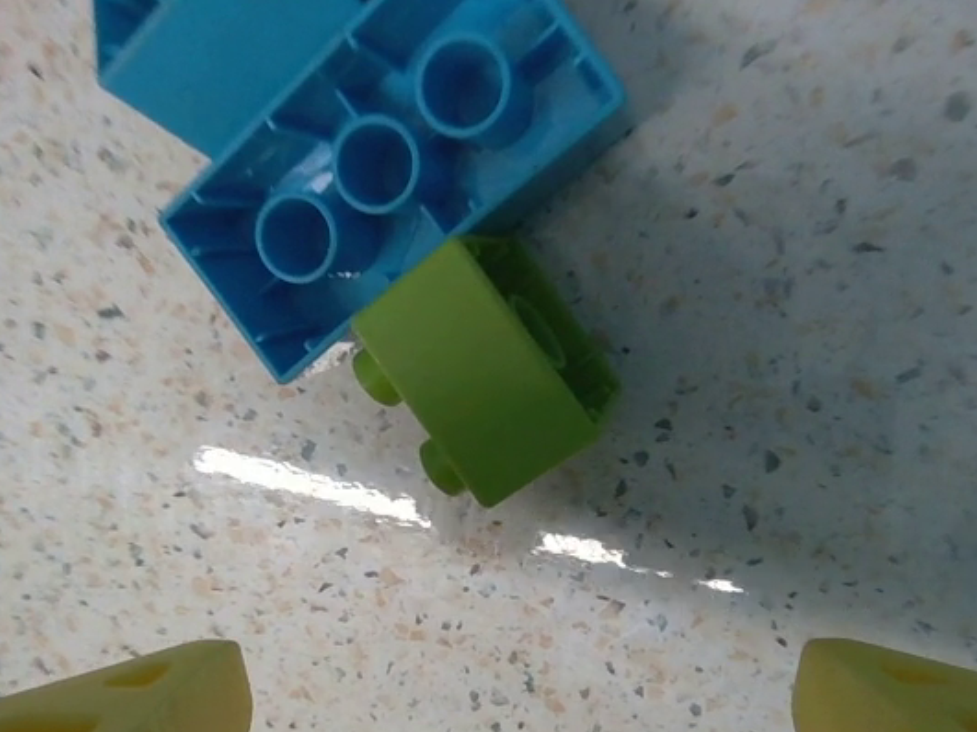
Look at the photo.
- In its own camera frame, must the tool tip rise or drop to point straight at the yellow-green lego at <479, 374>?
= up
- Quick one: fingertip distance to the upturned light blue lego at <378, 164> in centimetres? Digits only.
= 7.4
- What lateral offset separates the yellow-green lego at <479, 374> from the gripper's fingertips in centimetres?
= left by 0.5
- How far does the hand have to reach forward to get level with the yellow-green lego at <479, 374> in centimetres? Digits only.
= 1.7
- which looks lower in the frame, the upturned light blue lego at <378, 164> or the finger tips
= the finger tips
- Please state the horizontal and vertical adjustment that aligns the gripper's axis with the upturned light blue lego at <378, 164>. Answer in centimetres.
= left by 2.1, up by 5.8
